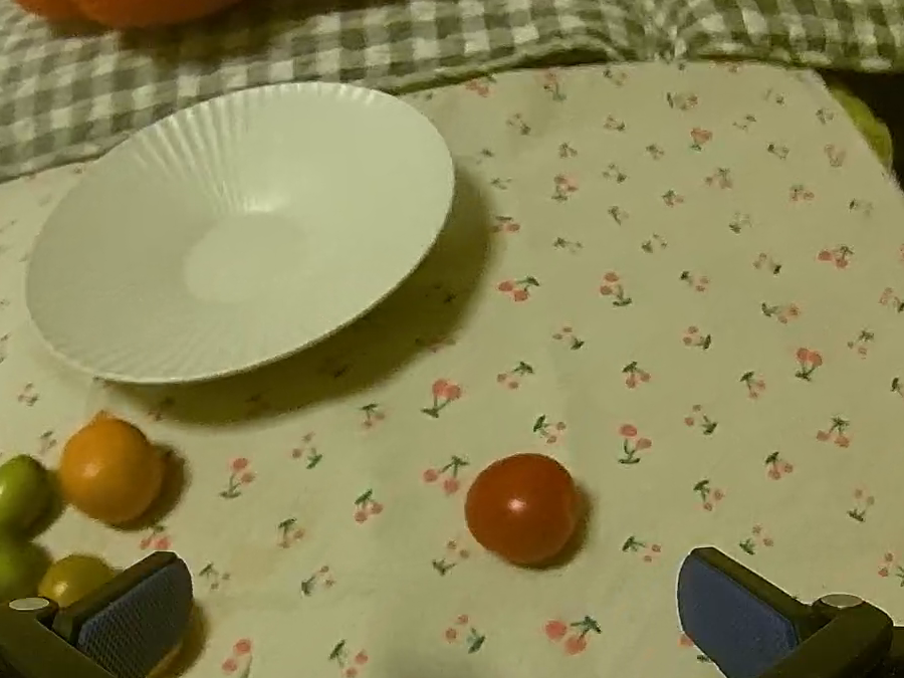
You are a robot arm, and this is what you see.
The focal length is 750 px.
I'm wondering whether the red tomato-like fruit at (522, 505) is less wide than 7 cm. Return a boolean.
true

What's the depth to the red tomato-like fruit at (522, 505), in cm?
23.3

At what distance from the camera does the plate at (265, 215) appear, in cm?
37.6

